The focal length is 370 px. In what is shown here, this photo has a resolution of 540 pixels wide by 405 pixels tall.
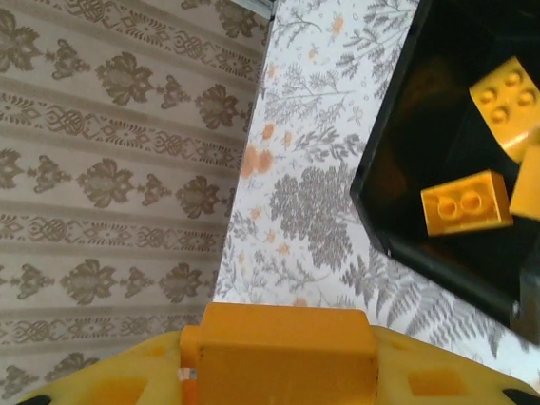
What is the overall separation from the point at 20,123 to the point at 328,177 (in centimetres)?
36.6

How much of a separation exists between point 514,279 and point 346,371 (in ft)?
0.640

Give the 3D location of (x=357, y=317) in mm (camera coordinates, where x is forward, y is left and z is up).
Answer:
(85, -20, -27)

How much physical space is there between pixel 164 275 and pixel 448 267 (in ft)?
1.482

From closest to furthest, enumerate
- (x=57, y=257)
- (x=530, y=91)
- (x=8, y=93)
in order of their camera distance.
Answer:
(x=530, y=91) → (x=8, y=93) → (x=57, y=257)

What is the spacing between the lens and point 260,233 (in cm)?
46.4

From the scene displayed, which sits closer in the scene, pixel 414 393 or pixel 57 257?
pixel 414 393

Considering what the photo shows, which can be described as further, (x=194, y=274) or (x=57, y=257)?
(x=194, y=274)

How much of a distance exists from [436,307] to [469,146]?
11.8cm

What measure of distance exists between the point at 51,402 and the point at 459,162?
275 mm

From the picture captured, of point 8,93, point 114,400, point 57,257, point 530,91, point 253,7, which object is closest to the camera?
point 114,400

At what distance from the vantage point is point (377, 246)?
0.892 ft

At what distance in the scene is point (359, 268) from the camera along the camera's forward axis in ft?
1.087

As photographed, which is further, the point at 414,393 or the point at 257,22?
the point at 257,22

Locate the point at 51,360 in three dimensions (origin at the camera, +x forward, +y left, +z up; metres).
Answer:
(0.507, 0.304, -0.220)

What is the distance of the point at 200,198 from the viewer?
1.920 feet

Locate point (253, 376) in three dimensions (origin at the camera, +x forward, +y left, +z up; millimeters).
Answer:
(76, 3, -36)

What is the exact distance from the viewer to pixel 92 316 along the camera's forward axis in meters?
0.527

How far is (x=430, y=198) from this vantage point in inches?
10.13

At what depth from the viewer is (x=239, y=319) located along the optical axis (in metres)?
0.081

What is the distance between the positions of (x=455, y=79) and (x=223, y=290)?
1.276ft

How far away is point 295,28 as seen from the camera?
460 mm

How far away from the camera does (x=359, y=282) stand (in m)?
0.329
